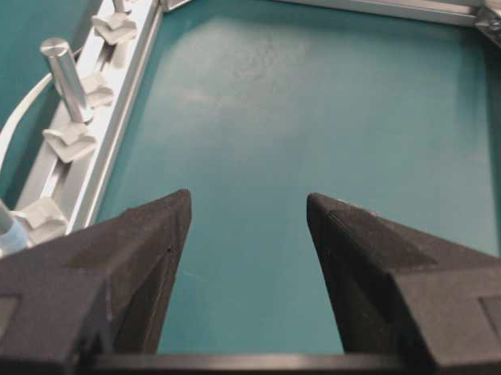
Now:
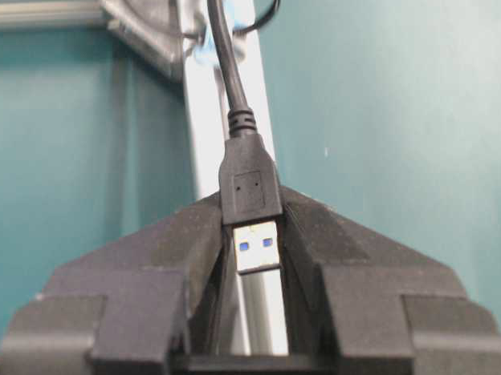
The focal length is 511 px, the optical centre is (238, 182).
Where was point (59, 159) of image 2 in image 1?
[436, 93]
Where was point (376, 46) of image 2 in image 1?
out of view
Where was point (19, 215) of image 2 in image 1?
[411, 117]
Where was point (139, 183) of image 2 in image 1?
[487, 117]
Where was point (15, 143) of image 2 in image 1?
[409, 80]
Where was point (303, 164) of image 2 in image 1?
out of view
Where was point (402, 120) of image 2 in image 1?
out of view
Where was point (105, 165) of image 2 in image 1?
[465, 103]
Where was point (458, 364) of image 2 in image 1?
on the gripper
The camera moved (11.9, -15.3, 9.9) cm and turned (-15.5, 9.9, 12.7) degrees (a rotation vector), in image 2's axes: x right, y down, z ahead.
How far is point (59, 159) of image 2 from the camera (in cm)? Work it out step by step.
In image 1: (436, 93)
Lens distortion: small
Corrected for the turn = (436, 93) rotated by (15.5, -9.9, -12.7) degrees = (313, -87)
Disparity in x = 313 - 59 = 254 px
Pixels from centre = 313 - 238 = 75 px
Depth = (focal length * move right - pixels from centre * move ahead) / disparity = (511 * 11.9 - 75 * 9.9) / 254 = (6080.9 - 742.5) / 254 = 5338.4 / 254 = 21.0 cm
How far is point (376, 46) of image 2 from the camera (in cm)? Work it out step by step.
In image 1: out of view, so can't triangulate
Depth by eye ~ 24.0 cm
